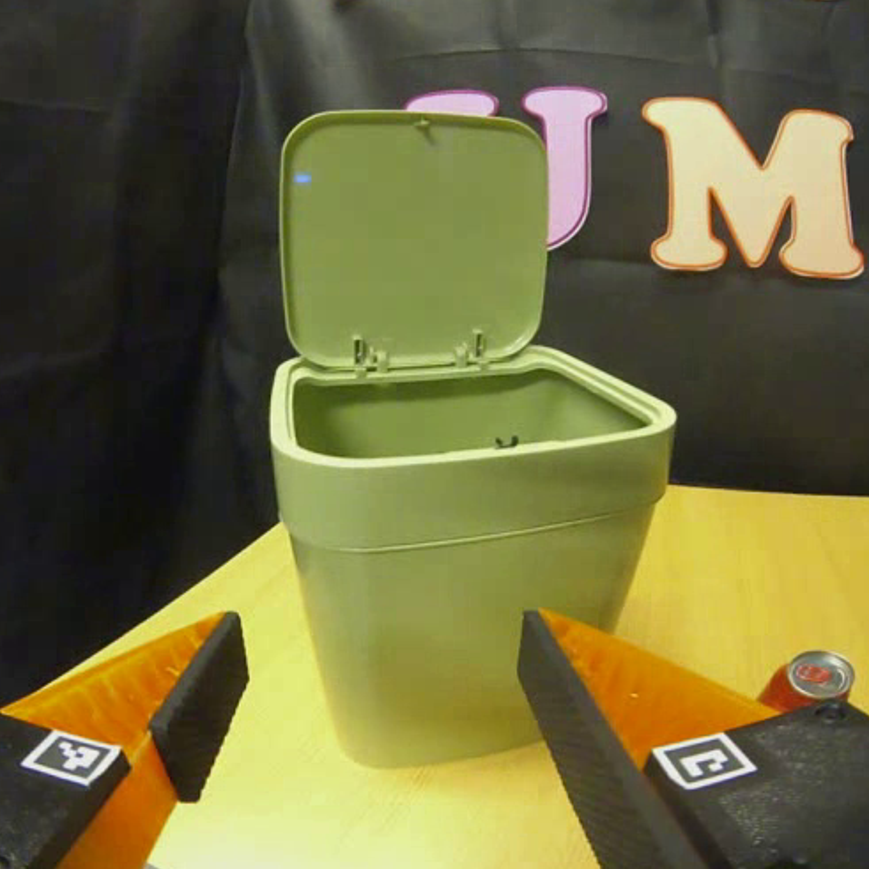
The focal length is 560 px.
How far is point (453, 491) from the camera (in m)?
0.20
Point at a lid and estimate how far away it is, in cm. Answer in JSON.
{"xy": [407, 186], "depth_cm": 33.7}
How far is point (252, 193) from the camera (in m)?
0.89
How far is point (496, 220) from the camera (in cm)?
35.4
